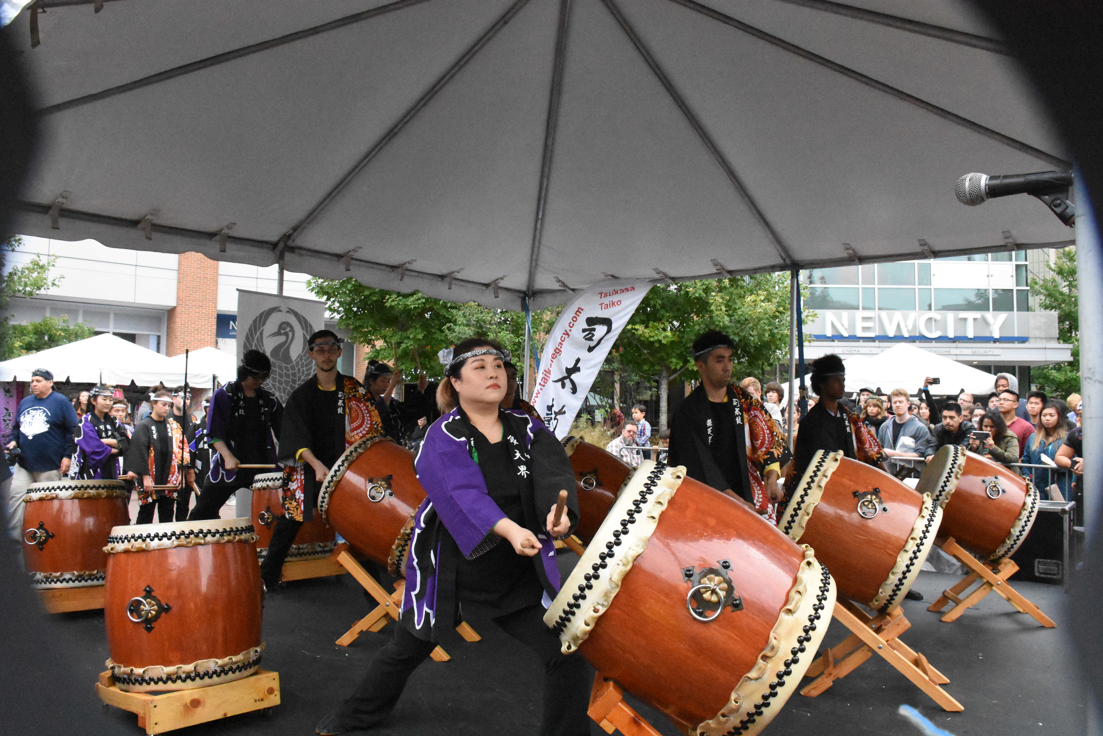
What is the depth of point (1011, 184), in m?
1.637
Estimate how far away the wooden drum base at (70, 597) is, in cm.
406.2
